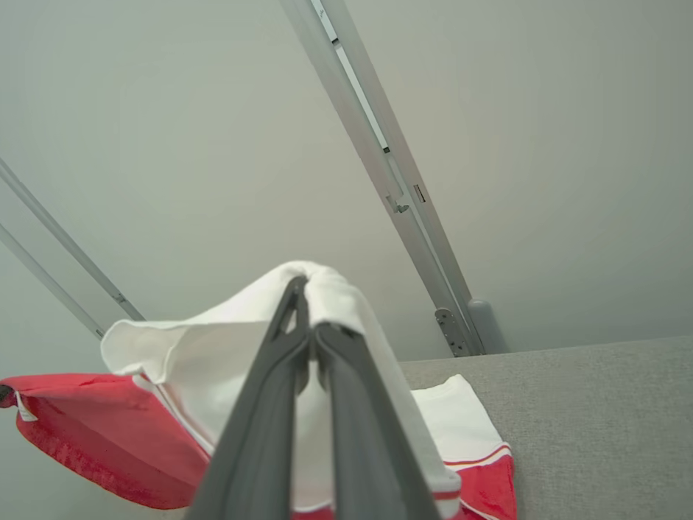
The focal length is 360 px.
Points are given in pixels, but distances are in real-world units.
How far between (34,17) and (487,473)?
1119 millimetres

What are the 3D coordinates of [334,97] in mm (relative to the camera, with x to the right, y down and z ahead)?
(-19, -265, 596)

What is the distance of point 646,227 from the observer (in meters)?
0.569

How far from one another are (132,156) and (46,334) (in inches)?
27.28

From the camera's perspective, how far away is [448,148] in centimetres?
58.9

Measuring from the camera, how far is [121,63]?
680 millimetres

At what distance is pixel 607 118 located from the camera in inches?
20.05

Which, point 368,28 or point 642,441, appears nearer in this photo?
point 642,441

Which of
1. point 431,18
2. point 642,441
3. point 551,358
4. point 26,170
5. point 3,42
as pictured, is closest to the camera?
point 642,441

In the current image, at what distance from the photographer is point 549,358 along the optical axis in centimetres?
41.9

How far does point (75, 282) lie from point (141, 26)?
884 mm

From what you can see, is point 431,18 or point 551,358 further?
point 431,18

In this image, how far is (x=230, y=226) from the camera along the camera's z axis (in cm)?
82.1

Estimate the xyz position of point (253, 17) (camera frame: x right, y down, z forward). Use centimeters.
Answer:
(-14.8, -39.1, 56.4)

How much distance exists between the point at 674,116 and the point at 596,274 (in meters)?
0.249

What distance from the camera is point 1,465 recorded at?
2.550 feet

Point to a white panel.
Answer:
(199,355)

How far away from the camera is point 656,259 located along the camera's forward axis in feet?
1.933
